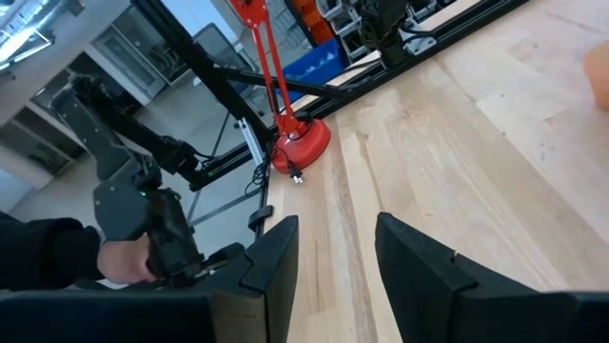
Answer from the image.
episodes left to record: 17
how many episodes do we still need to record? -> 17 episodes
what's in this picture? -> A tilted wrist-cam view shows two black gripper fingers over a light wood tabletop, with a red lamp near the edge, a person's hand at the left and an orange object at the right.
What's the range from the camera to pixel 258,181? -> Looks like 0.713 m.
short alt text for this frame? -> Tilted gripper view over a wooden tabletop
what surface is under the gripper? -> A light wood tabletop
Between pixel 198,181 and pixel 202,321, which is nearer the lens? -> It looks like pixel 202,321 is nearer.
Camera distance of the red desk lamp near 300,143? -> I'd estimate 0.667 m.
